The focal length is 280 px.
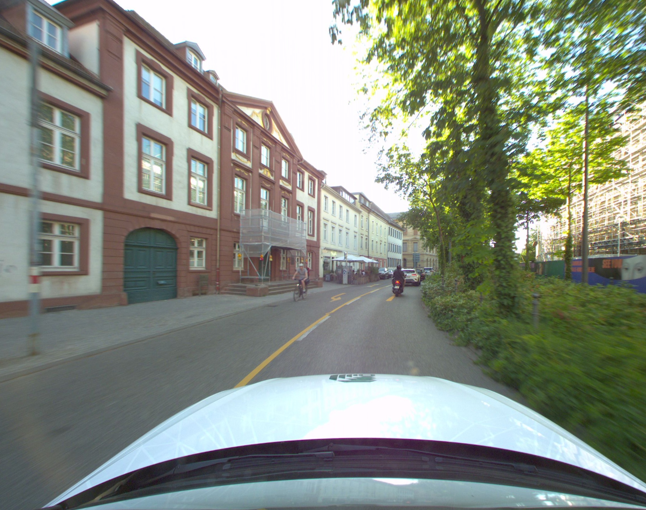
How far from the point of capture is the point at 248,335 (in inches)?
262

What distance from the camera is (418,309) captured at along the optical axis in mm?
9665

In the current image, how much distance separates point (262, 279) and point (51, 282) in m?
11.3

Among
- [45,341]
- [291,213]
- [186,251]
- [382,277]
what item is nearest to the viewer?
[45,341]

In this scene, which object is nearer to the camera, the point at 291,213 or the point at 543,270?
the point at 543,270

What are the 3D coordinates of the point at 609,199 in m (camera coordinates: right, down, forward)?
(30.52, -5.87, 27.37)

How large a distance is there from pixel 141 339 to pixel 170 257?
26.9ft

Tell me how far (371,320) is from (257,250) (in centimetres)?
1267

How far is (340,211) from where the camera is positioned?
1403 inches

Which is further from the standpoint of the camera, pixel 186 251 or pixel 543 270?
pixel 543 270

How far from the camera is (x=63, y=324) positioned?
8.24m

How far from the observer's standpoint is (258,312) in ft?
34.2

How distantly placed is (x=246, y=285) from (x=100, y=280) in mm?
6863

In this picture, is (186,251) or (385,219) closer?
(186,251)

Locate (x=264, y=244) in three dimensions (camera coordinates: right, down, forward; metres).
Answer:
(-3.39, -0.60, 17.01)

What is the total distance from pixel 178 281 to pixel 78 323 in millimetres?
5820

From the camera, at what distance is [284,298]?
1510cm

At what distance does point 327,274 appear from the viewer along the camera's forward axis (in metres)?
30.2

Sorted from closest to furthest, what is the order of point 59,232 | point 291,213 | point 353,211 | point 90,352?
point 90,352 < point 59,232 < point 291,213 < point 353,211

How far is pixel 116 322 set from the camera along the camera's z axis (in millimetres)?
8514

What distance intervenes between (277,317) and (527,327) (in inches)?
274

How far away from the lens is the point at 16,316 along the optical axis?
8997mm

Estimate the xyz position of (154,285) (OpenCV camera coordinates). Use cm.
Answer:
(-746, 136, 1324)
